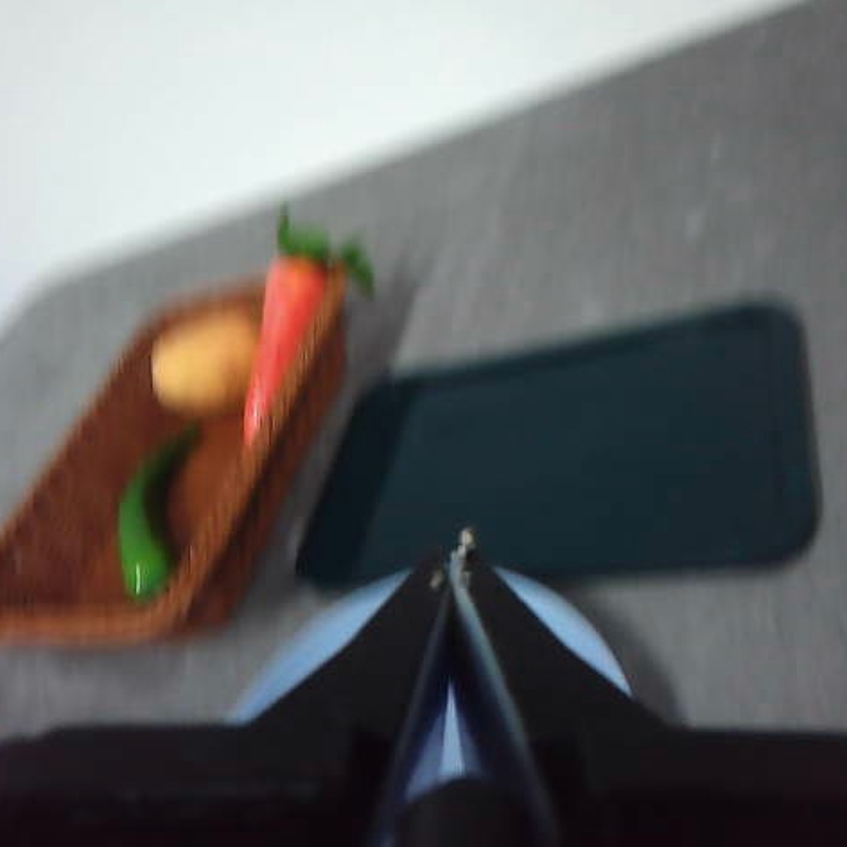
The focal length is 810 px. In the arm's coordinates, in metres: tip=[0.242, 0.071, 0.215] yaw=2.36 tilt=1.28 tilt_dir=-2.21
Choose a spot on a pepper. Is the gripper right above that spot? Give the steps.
Pepper: at (148, 519)
Spot straight below the gripper: below the image
Error right in the image: about -0.272 m
Error up in the image: about 0.247 m
Image right, in the arm's axes = (cos(yaw), sin(yaw)) = (cos(2.36), sin(2.36)) = (-0.710, 0.704)
Image up, in the arm's axes = (-sin(yaw), cos(yaw)) = (-0.704, -0.710)
Move = error right * image right + error up * image up = -0.272 * (-0.710, 0.704) + 0.247 * (-0.704, -0.710) = (0.019, -0.367) m
Target = tip + move = (0.242, 0.071) + (0.019, -0.367) = (0.261, -0.296) m
Distance to move = sqrt(0.019^2 + (-0.367)^2) = 0.367 m
Lined up (within 0.02 m)? 0.367 >= 0.02, so no
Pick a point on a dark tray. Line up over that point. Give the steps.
Dark tray: at (582, 444)
Spot straight below the gripper: below the image
Error right in the image: about -0.008 m
Error up in the image: about 0.219 m
Image right, in the arm's axes = (cos(yaw), sin(yaw)) = (cos(2.36), sin(2.36)) = (-0.710, 0.704)
Image up, in the arm's axes = (-sin(yaw), cos(yaw)) = (-0.704, -0.710)
Move = error right * image right + error up * image up = -0.008 * (-0.710, 0.704) + 0.219 * (-0.704, -0.710) = (-0.148, -0.161) m
Target = tip + move = (0.242, 0.071) + (-0.148, -0.161) = (0.094, -0.090) m
Distance to move = sqrt((-0.148)^2 + (-0.161)^2) = 0.219 m
Lined up before the move (within 0.02 m)? 0.219 >= 0.02, so no
